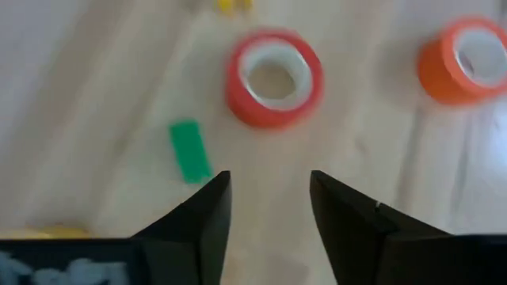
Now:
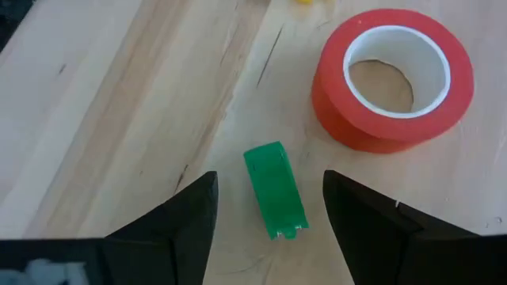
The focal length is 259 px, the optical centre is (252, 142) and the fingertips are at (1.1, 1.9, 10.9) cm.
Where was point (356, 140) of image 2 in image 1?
[251, 121]
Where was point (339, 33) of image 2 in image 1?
[242, 50]
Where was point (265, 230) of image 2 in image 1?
[181, 175]
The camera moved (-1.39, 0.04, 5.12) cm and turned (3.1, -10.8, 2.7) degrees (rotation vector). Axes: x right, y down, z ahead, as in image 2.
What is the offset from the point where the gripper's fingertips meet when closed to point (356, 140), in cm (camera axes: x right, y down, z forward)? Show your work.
Same point in image 1: (251, 121)
Lens distortion: small
With the camera's turn undone = (251, 121) rotated by (-3.1, 10.8, -2.7) degrees = (300, 134)
Disparity in x = 300 - 356 = -56 px
Pixels from centre = 300 - 252 = 48 px
Depth = (focal length * move right - pixels from centre * move ahead) / disparity = (259 * (-1.39) - 48 * 5.12) / (-56) = (-360.01 - 245.76) / (-56) = -605.77 / (-56) = 10.8 cm
Right of the camera = (x - centre x) * depth / focal length = (356 - 252) * 10.8 / 259 = 4.3 cm
Down from the camera = (y - centre y) * depth / focal length = (140 - 142) * 10.8 / 259 = -0.1 cm
From the fingertips = (right, down, depth) - fingertips = (4.3, -0.1, 10.8) - (1.1, 1.9, 10.9) = (3.2, -2.0, -0.1) cm
Between the fingers? no
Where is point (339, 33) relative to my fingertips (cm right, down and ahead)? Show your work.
Same point in image 1: (242, 50)
Lens distortion: small
With the camera's turn undone = (242, 50) rotated by (-3.1, 10.8, -2.7) degrees = (287, 64)
Disparity in x = 287 - 339 = -52 px
Pixels from centre = 287 - 252 = 35 px
Depth = (focal length * move right - pixels from centre * move ahead) / disparity = (259 * (-1.39) - 35 * 5.12) / (-52) = (-360.01 - 179.2) / (-52) = -539.21 / (-52) = 10.4 cm
Right of the camera = (x - centre x) * depth / focal length = (339 - 252) * 10.4 / 259 = 3.5 cm
Down from the camera = (y - centre y) * depth / focal length = (33 - 142) * 10.4 / 259 = -4.4 cm
From the fingertips = (right, down, depth) - fingertips = (3.5, -4.4, 10.4) - (1.1, 1.9, 10.9) = (2.4, -6.3, -0.5) cm
Between the fingers? no
